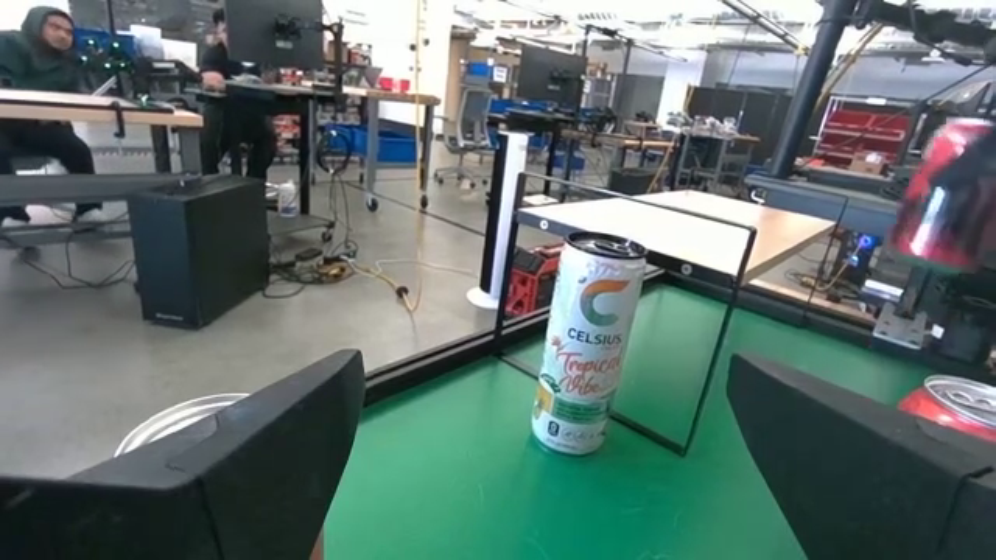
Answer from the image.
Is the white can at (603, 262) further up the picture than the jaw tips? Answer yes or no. yes
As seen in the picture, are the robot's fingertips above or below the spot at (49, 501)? above
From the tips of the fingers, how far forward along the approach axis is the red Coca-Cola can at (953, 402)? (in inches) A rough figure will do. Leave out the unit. 8
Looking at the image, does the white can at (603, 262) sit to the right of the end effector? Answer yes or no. yes
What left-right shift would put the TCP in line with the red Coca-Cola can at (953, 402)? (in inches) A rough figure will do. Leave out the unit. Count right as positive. 12
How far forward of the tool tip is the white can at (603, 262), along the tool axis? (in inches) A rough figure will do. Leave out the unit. 8
